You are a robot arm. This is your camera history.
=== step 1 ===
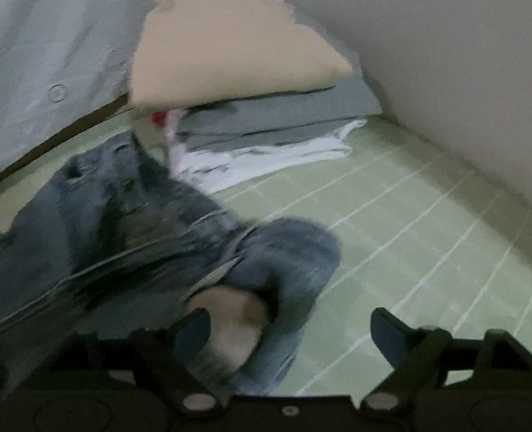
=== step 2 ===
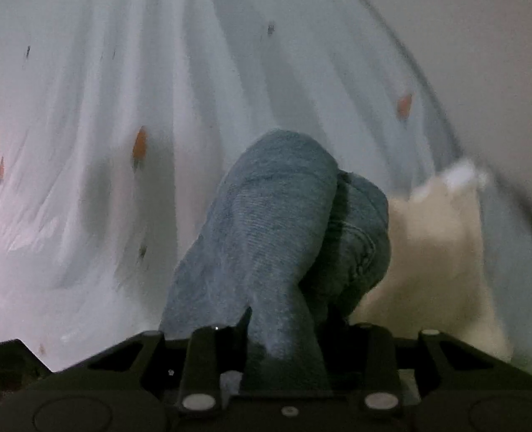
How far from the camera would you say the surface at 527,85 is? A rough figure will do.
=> roughly 207 mm
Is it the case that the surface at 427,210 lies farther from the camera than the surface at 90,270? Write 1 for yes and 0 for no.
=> 0
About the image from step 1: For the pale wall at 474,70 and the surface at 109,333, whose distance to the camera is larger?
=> the pale wall at 474,70
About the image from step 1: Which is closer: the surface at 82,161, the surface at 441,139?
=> the surface at 82,161
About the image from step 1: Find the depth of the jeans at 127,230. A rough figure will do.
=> roughly 266 mm
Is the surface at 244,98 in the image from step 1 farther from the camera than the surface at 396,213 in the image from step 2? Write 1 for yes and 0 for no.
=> 0
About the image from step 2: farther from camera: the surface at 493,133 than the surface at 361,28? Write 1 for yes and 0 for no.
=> 0
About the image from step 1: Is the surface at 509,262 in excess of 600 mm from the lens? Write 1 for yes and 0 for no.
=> 0
